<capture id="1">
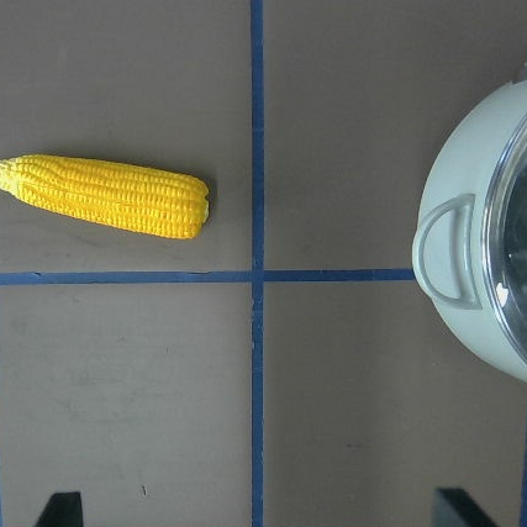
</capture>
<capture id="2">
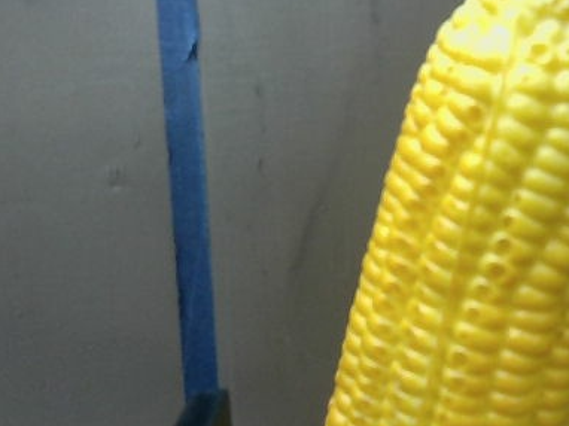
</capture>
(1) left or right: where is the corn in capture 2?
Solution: right
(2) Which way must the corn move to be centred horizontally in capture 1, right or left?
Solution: right
